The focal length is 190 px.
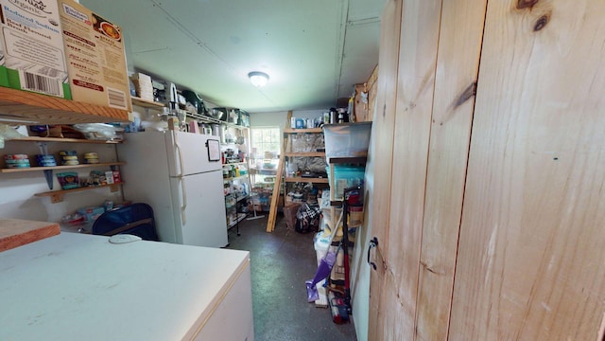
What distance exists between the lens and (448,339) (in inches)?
16.8

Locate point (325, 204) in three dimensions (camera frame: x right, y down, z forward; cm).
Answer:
(25, 36, 205)

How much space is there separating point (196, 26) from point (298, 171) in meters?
2.72

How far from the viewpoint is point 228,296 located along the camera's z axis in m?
0.69

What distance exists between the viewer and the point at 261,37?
4.57 ft

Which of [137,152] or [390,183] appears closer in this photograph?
[390,183]

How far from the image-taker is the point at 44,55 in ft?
1.35

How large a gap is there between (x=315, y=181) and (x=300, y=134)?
3.06ft

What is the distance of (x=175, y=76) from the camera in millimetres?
2088

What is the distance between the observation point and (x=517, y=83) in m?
0.28

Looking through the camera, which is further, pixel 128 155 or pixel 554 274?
pixel 128 155

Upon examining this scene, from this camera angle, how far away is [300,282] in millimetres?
2027

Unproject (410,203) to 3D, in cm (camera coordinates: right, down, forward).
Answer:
(33, 10, 59)

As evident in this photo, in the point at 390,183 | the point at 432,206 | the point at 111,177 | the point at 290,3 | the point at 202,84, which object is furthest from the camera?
the point at 202,84

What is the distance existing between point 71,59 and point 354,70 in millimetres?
2037

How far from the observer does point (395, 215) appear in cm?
70

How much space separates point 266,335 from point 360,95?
2.53 m

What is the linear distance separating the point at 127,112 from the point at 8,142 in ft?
5.39

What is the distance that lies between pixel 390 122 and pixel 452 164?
0.40 m

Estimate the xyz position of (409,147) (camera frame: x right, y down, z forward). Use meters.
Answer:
(0.34, -0.07, 0.60)

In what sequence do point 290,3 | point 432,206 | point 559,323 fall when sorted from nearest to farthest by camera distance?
point 559,323
point 432,206
point 290,3

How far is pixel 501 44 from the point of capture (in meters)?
0.30

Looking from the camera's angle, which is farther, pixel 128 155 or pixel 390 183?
pixel 128 155
